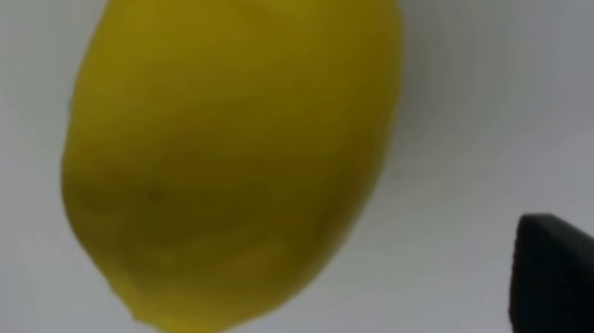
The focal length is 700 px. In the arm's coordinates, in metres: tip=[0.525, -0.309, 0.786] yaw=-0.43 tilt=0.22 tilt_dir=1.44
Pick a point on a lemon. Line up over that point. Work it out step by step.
Lemon: pixel (229, 110)
Where the gripper would land: (247, 259)
Offset right in the picture ≈ -0.002 m
Offset up in the picture ≈ 0.026 m
Picture right, in the arm's axes = (cos(yaw), sin(yaw)) = (cos(-0.43), sin(-0.43)) = (0.909, -0.417)
Picture up, in the arm's axes = (-sin(yaw), cos(yaw)) = (0.417, 0.909)
Move = offset right × picture right + offset up × picture up = -0.002 × (0.909, -0.417) + 0.026 × (0.417, 0.909) = (0.009, 0.024) m
New position = tip + move = (0.525, -0.309) + (0.009, 0.024) = (0.534, -0.285) m
Length of the move = √(0.009² + 0.024²) = 0.026 m
Lined up already (within 0.02 m)? 0.026 ≥ 0.02, so no
